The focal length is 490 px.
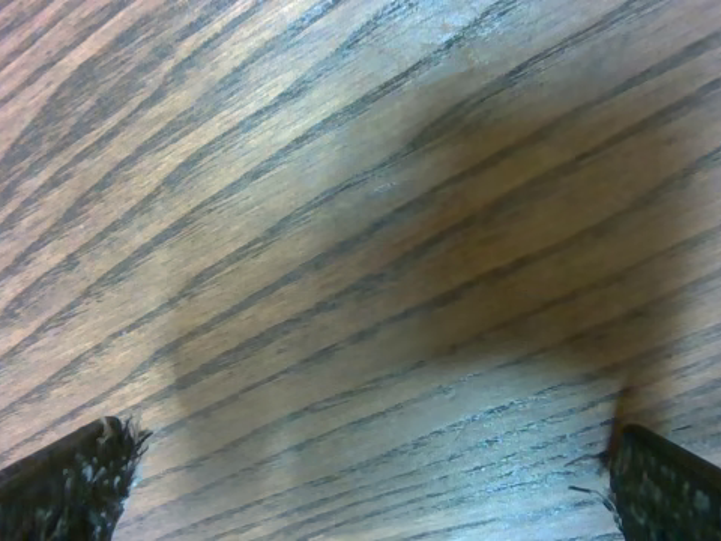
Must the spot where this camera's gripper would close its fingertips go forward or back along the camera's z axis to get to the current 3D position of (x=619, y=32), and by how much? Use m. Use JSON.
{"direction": "back", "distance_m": 0.017}

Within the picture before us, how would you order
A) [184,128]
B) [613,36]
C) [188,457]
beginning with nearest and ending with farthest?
[613,36], [184,128], [188,457]

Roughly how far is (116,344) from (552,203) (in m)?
0.102

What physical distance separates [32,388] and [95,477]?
5.9 cm

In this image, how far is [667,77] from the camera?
0.255 ft

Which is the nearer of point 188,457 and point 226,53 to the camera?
point 226,53

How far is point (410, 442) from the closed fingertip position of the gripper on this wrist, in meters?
0.015

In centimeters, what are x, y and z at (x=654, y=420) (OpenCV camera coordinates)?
(5.8, 3.0, 9.4)

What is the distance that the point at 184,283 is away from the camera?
10.9cm

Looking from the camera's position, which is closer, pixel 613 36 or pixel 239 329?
pixel 613 36

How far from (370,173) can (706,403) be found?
78mm

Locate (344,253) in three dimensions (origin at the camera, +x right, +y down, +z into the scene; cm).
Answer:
(-0.3, -0.3, 9.9)

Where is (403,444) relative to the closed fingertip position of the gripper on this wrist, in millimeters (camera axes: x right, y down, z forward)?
(6, 4, 13)

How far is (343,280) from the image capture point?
100mm

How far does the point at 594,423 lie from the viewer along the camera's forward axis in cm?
9.7

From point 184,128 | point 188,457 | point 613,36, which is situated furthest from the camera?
point 188,457

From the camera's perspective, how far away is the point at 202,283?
0.108 m

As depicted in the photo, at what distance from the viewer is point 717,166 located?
80 millimetres

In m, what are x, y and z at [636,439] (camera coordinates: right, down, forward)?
(0.051, 0.031, 0.087)

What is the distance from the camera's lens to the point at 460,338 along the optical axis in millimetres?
98

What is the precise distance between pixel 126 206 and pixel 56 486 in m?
0.057

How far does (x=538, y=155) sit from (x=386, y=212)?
0.030m

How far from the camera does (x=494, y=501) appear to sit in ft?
0.350

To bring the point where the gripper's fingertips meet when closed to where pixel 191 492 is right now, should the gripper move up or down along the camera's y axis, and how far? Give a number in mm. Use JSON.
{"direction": "down", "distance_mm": 22}

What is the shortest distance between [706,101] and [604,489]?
0.078m

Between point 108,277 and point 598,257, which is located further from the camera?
point 108,277

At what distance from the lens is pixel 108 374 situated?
121mm
